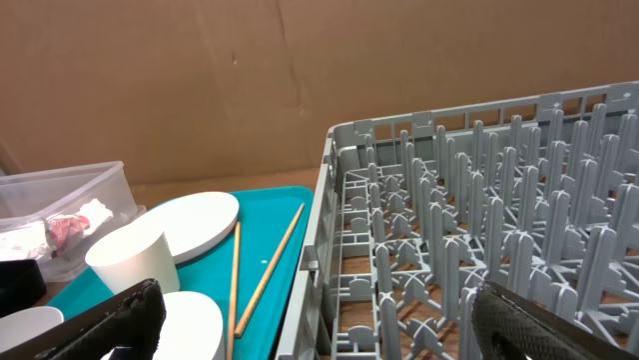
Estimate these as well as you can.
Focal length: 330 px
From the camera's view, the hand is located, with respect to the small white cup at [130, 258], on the right.
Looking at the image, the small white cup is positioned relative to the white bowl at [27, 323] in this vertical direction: up.
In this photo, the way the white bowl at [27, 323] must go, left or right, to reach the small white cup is right.
